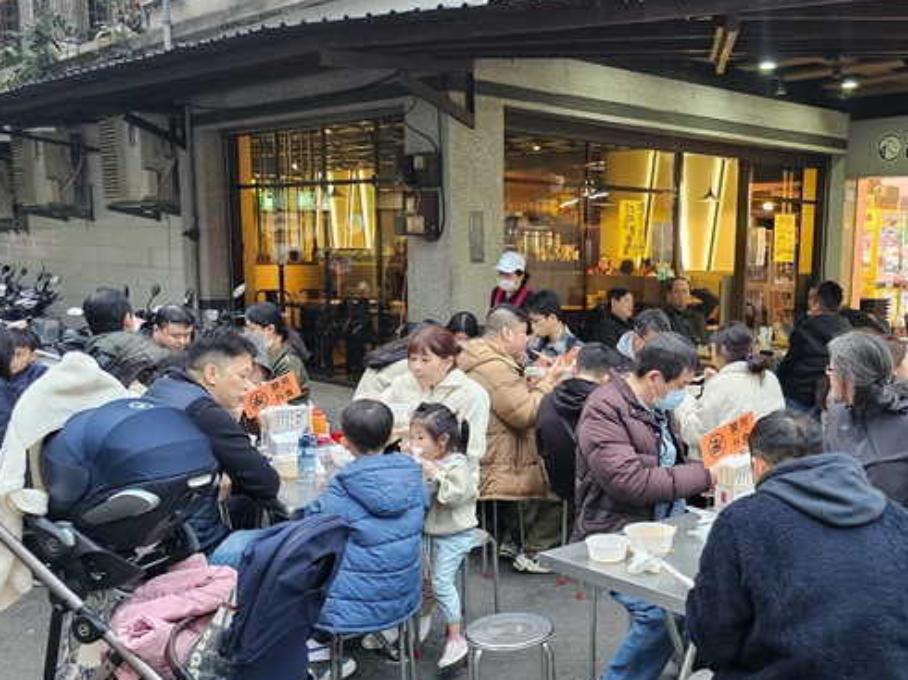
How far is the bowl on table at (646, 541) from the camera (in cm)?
383.8
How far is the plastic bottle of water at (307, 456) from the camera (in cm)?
514.5
